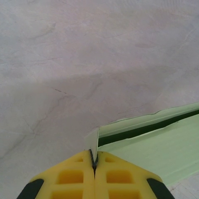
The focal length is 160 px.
nearer item, the table at (46, 62) vs the point at (4, 125) ... the point at (4, 125)
the point at (51, 96) observed depth ... 23cm
the point at (135, 53) depth ... 31cm
closer to viewer the point at (6, 51) vs the point at (120, 163) ... the point at (120, 163)
the point at (107, 59) observed depth ... 28cm
